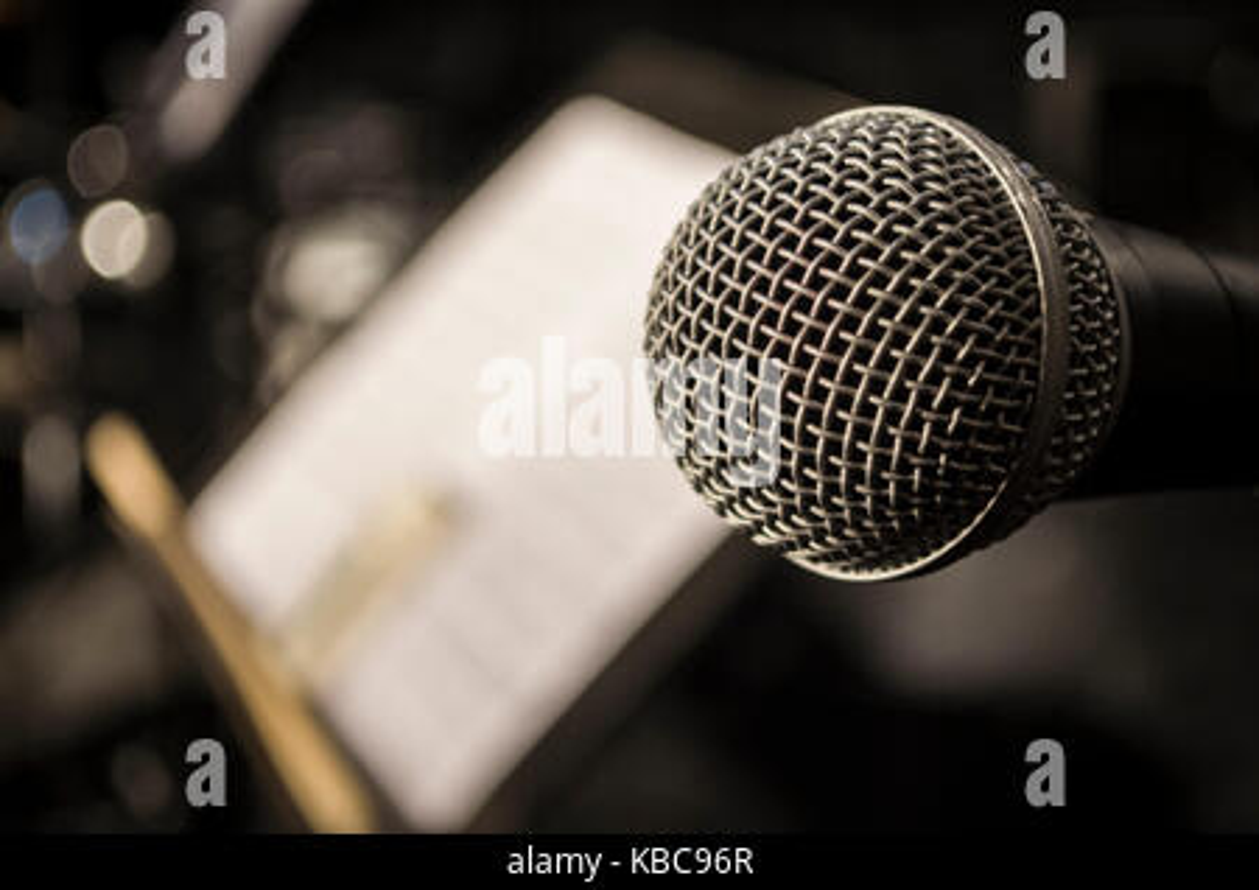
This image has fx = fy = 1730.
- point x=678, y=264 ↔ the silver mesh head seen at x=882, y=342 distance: 2.7 cm
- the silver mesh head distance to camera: 18.5 cm
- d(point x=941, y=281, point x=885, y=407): 1.5 cm
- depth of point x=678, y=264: 19.7 cm
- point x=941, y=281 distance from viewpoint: 18.5 cm
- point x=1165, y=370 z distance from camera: 19.5 cm
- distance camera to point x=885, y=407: 18.5 cm
